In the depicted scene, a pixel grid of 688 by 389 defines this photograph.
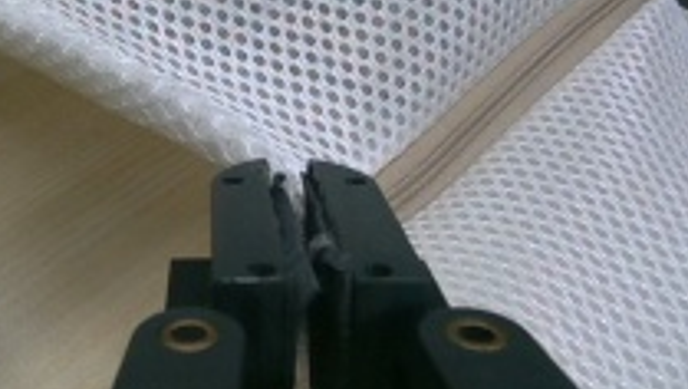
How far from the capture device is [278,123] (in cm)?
18.9

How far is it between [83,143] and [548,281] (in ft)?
0.424

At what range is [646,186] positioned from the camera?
23.0cm

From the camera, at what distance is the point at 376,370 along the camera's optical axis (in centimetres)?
8.2

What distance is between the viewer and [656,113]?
9.78 inches

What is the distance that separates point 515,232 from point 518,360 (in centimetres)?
13.8

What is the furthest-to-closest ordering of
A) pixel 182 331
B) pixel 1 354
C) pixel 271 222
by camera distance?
pixel 1 354, pixel 271 222, pixel 182 331

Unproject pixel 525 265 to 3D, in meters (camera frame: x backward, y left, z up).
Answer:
(-0.201, -0.047, -0.019)

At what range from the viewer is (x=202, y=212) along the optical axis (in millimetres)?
187

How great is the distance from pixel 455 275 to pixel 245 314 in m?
0.123

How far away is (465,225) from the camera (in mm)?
201

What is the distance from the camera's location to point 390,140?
0.658 ft

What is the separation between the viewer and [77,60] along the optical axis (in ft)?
0.513

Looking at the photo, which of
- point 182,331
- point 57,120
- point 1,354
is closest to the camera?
point 182,331

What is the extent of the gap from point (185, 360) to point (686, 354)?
17.1 cm

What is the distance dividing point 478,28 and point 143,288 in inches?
4.90

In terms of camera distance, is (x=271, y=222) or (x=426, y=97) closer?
(x=271, y=222)

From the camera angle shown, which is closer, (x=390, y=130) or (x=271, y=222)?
(x=271, y=222)

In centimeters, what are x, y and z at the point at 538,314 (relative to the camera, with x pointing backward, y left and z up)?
(-19.6, -4.9, -3.1)

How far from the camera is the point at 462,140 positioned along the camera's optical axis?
0.697 ft

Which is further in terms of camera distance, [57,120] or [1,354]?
[57,120]

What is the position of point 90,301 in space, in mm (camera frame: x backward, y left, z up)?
(-162, 60, -25)

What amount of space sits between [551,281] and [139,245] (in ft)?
0.358
